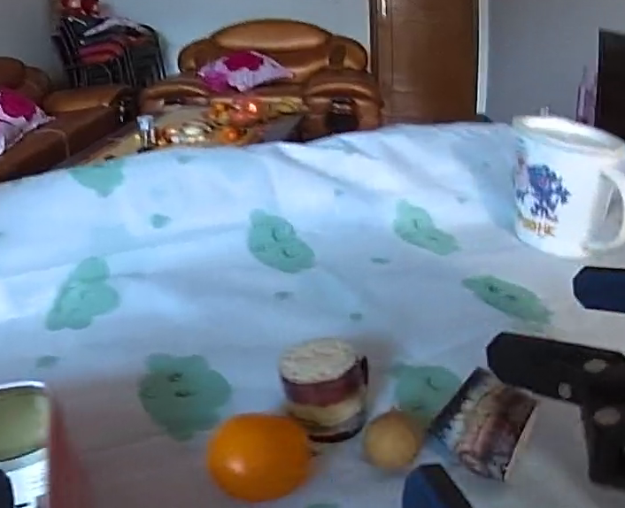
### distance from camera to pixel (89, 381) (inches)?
10.1 in.

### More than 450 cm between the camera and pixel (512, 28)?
No.

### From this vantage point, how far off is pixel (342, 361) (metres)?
0.227 m.

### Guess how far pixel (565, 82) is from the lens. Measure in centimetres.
279.1 cm.

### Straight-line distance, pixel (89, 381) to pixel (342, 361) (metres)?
0.132 m.

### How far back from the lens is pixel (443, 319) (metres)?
0.320 m.

